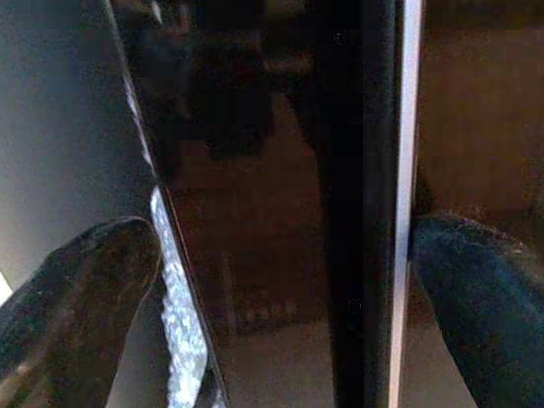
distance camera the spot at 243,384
approximately 141 mm
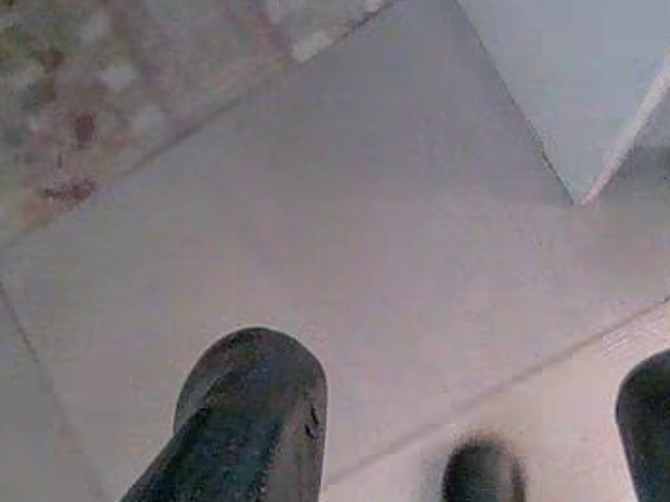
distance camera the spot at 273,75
approximately 741 mm
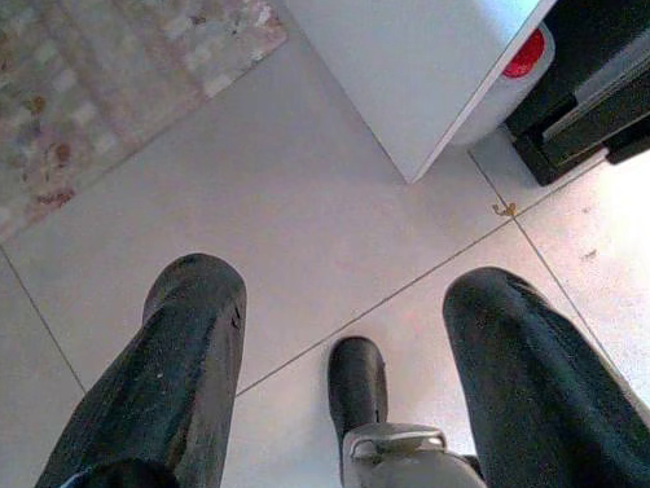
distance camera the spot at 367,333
approximately 660 mm
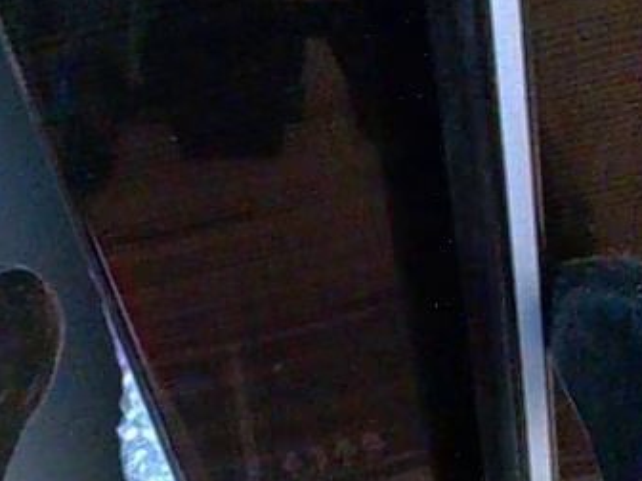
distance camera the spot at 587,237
approximately 121 mm
